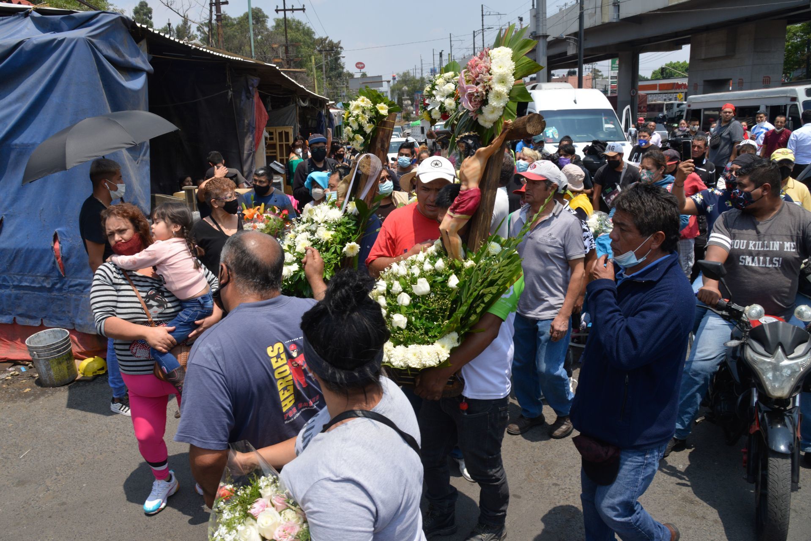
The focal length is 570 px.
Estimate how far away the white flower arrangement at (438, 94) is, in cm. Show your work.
Endpoints: (437, 74), (435, 123)
Real size ≈ 31.5 cm
Apparent size = √((437 - 435)² + (123 - 74)²) = 49 px
Depth = focal length × real size / apparent size = 570 × 31.5 / 49 = 366.4 cm
